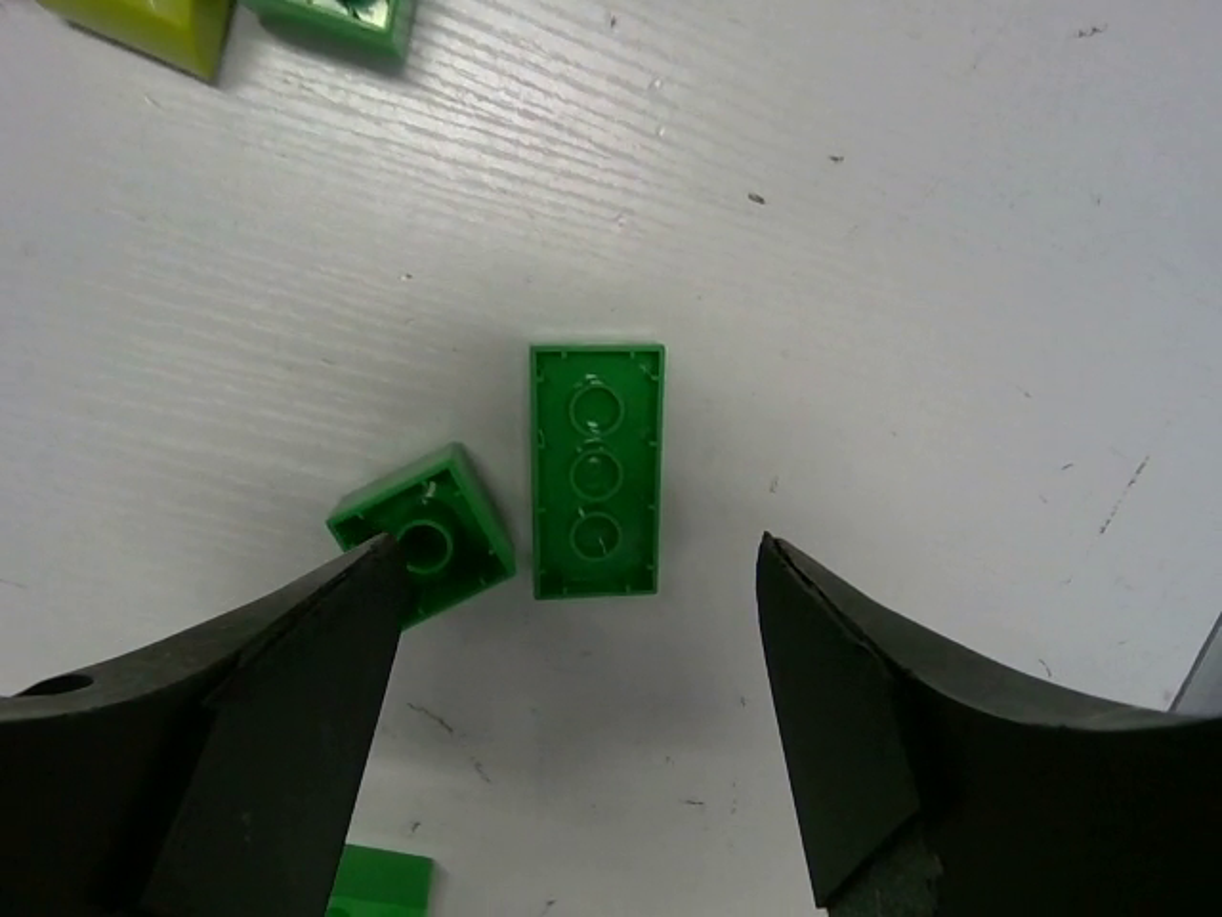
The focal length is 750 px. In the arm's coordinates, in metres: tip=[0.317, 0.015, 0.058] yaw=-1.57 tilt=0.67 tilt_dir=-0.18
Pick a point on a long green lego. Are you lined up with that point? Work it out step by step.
Long green lego: at (598, 470)
Spot straight below the gripper: (564, 499)
Error right in the image ~ 0.009 m
Error up in the image ~ 0.008 m
Image right, in the arm's axes = (cos(yaw), sin(yaw)) = (cos(-1.57), sin(-1.57)) = (0.001, -1.000)
Image up, in the arm's axes = (-sin(yaw), cos(yaw)) = (1.000, 0.001)
Move = error right * image right + error up * image up = 0.009 * (0.001, -1.000) + 0.008 * (1.000, 0.001) = (0.008, -0.009) m
Goal = tip + move = (0.317, 0.015) + (0.008, -0.009) = (0.325, 0.006) m
Length of the move = sqrt(0.008**2 + (-0.009)**2) = 0.012 m
Lined up (within 0.02 m)? 0.012 < 0.02, so yes
